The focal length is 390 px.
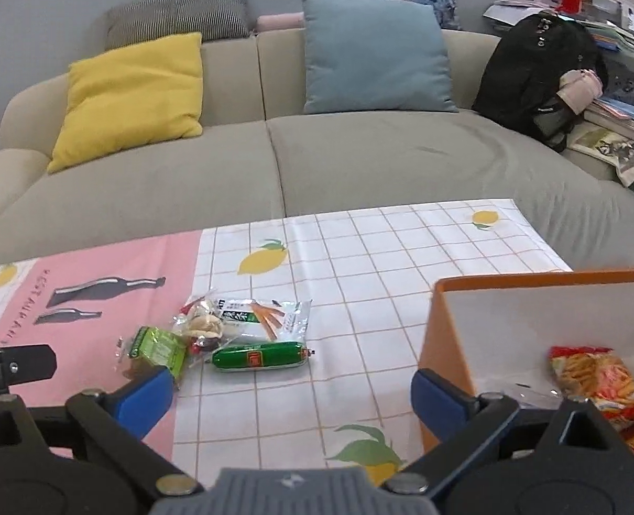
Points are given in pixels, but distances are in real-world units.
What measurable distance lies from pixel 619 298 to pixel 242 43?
1.20m

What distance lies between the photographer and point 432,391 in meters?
0.11

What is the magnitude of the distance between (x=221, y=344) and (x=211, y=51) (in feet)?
3.46

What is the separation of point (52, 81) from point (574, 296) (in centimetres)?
150.0

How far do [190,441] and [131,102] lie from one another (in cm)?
92.9

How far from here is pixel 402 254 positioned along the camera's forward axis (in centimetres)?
48.3

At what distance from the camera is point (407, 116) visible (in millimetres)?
967

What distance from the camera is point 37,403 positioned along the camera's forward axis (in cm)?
29.3

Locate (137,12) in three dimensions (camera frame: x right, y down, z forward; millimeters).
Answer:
(-586, -838, 1029)

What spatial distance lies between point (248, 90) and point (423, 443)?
1108mm

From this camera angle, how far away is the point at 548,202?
0.68 m

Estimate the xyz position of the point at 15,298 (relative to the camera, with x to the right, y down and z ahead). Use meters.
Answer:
(-0.431, 0.053, 0.441)

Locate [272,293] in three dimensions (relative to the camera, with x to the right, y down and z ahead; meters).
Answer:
(-0.049, 0.040, 0.430)

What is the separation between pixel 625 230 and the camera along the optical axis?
706 mm

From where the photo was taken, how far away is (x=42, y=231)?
60.6 cm

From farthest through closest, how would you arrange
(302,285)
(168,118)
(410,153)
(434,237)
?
(168,118)
(410,153)
(434,237)
(302,285)

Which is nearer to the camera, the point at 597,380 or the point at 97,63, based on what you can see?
the point at 597,380

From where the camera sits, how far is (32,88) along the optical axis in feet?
3.40

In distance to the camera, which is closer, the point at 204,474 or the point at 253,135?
the point at 204,474

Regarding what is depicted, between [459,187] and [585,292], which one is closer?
[585,292]

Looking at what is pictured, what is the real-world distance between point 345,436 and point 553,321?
188 millimetres

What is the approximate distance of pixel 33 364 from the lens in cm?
15.4

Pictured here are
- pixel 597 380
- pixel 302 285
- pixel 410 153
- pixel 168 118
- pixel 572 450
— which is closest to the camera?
pixel 572 450
